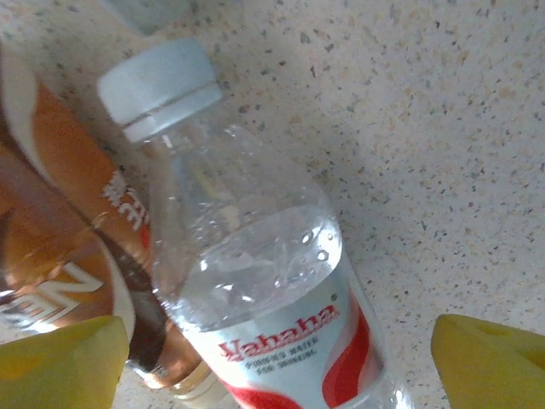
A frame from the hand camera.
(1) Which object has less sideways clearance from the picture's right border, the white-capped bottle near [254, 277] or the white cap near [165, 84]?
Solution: The white-capped bottle.
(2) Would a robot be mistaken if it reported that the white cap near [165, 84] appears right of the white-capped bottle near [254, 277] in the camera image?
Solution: Yes.
